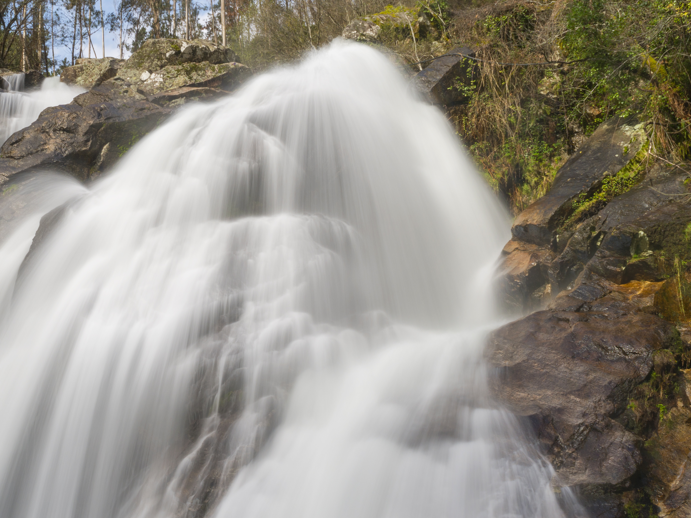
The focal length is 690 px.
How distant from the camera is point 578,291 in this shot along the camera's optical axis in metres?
7.27

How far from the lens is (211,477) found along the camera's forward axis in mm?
6399

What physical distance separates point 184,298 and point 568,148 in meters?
5.64

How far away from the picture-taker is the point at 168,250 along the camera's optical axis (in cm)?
908

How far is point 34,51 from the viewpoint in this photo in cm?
2839

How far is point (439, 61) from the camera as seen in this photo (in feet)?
39.9

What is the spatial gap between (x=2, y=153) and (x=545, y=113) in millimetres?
9532

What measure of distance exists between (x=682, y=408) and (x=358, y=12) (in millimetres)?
15028

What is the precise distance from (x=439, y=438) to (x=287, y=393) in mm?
1641

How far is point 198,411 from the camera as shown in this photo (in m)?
6.94

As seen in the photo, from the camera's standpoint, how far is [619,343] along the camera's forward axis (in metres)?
6.43

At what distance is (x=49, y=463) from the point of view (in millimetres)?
7029

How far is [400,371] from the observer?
705cm

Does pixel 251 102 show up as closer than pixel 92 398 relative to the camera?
No

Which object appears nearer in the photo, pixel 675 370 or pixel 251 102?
pixel 675 370

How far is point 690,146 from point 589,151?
111cm

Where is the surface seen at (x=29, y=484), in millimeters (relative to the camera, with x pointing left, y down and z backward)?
(3429, 2438, -6948)

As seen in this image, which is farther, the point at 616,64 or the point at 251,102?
the point at 251,102

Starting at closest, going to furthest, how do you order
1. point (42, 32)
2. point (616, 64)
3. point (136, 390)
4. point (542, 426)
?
point (542, 426), point (136, 390), point (616, 64), point (42, 32)

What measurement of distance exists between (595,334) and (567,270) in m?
1.36

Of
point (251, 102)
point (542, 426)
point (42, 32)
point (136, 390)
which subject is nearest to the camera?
point (542, 426)

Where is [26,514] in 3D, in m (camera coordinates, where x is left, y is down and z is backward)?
(3.38, 2.69, -6.78)

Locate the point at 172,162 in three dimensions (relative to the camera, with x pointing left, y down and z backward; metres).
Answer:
(2.93, -1.59, -11.04)
